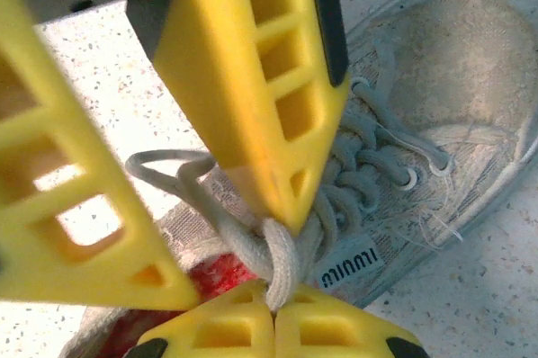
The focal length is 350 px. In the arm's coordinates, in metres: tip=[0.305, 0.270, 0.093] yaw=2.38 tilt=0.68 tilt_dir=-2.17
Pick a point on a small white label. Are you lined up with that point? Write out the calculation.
Small white label: pixel (355, 257)
Where the gripper would land if lowered straight down: (297, 274)
Error right in the image ≈ 0.025 m
Error up in the image ≈ 0.010 m
Image right, in the arm's axes = (cos(yaw), sin(yaw)) = (cos(2.38), sin(2.38)) = (-0.724, 0.690)
Image up, in the arm's axes = (-sin(yaw), cos(yaw)) = (-0.690, -0.724)
Move = error right · image right + error up · image up = 0.025 · (-0.724, 0.690) + 0.010 · (-0.690, -0.724) = (-0.025, 0.010) m
New position = tip + move = (0.305, 0.270) + (-0.025, 0.010) = (0.280, 0.280) m
Distance to move = √((-0.025)² + 0.010²) = 0.027 m
Lined up (within 0.02 m)? 0.027 ≥ 0.02, so no
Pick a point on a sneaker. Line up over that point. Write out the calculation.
Sneaker: pixel (452, 106)
Where the gripper would land if lowered straight down: (297, 274)
Error right in the image ≈ 0.068 m
Error up in the image ≈ 0.069 m
Image right, in the arm's axes = (cos(yaw), sin(yaw)) = (cos(2.38), sin(2.38)) = (-0.724, 0.690)
Image up, in the arm's axes = (-sin(yaw), cos(yaw)) = (-0.690, -0.724)
Move = error right · image right + error up · image up = 0.068 · (-0.724, 0.690) + 0.069 · (-0.690, -0.724) = (-0.097, -0.003) m
New position = tip + move = (0.305, 0.270) + (-0.097, -0.003) = (0.208, 0.267) m
Distance to move = √((-0.097)² + (-0.003)²) = 0.097 m
Lined up before moving (within 0.02 m)? 0.097 ≥ 0.02, so no
